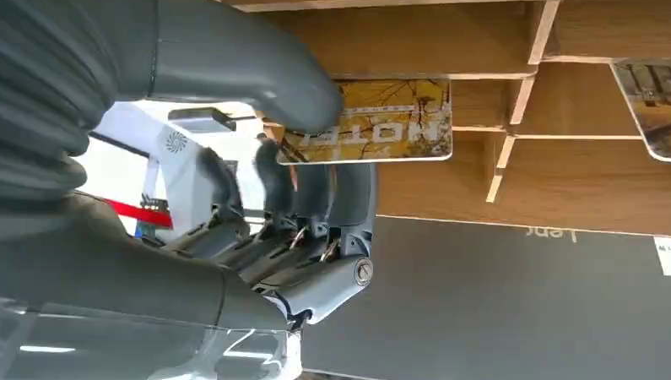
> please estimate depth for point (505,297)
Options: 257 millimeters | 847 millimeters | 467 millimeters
257 millimeters
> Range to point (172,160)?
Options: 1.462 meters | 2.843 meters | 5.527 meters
1.462 meters
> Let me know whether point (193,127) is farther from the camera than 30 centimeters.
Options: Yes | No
Yes
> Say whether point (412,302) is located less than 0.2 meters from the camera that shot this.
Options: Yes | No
No
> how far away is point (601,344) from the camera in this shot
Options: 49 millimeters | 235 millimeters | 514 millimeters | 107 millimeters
235 millimeters
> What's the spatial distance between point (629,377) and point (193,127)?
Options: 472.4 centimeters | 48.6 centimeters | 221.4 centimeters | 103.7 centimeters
48.6 centimeters
